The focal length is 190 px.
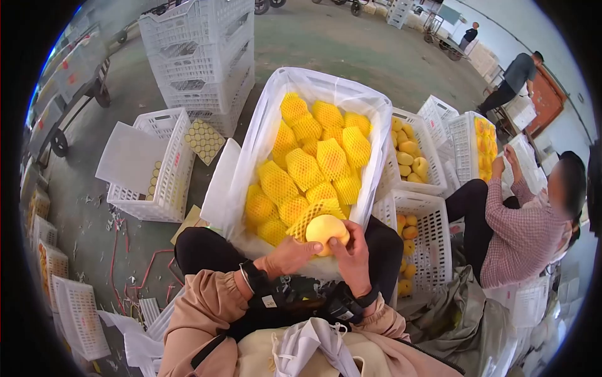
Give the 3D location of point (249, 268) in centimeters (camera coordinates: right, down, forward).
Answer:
(-10.8, 14.5, 31.0)

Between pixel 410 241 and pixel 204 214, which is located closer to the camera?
pixel 204 214

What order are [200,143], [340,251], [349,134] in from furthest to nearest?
1. [200,143]
2. [349,134]
3. [340,251]

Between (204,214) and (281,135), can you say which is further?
(281,135)

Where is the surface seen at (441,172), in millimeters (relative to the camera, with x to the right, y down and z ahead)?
(643, -75, 782)

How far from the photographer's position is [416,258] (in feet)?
2.719

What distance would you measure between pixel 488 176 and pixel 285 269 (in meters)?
1.063

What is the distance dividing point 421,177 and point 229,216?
2.811 feet

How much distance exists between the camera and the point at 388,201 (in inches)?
26.69

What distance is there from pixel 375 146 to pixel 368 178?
0.097 metres

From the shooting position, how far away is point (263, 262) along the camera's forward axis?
312mm

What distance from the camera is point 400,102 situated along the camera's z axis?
4.783 feet

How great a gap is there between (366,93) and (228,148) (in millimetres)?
433

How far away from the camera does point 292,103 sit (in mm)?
573

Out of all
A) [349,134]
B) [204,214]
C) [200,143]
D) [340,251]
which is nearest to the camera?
[340,251]

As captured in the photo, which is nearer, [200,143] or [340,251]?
[340,251]

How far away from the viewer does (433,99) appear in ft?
3.551

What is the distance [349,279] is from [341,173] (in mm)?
302

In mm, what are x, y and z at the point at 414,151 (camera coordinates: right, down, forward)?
(528, -185, 865)

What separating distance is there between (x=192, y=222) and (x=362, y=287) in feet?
2.421

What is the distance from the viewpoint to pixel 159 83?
565 mm

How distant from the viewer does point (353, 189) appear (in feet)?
1.765

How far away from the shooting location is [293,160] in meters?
0.522
